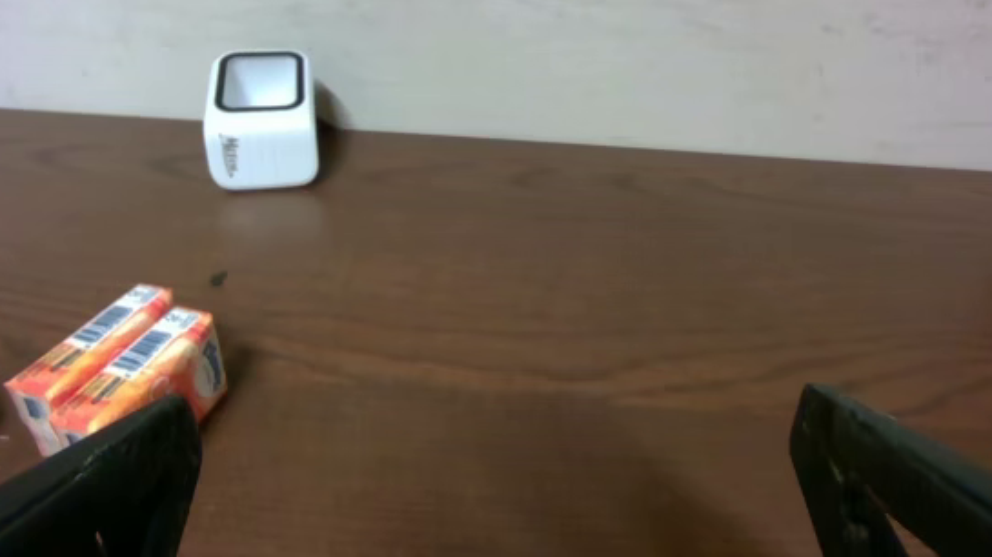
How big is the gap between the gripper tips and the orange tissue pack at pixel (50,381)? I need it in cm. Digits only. 23.7
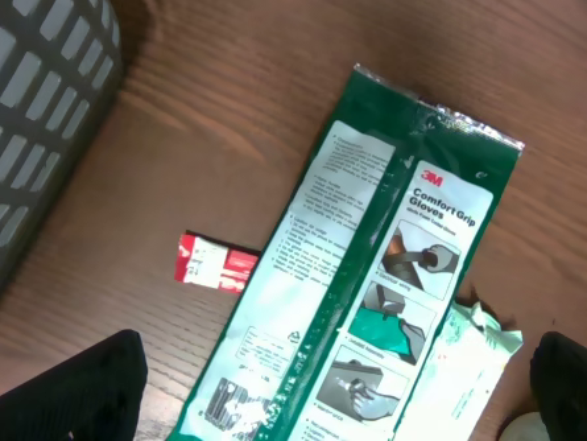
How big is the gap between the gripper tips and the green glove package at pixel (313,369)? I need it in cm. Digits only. 20.4
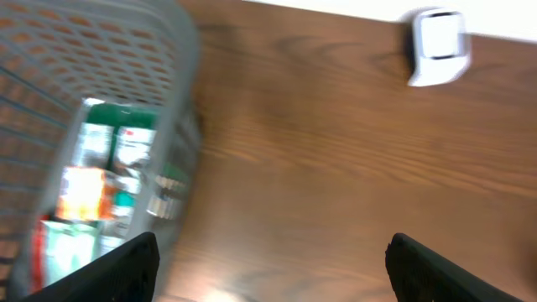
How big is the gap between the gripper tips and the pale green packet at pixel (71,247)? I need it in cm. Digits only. 43.9
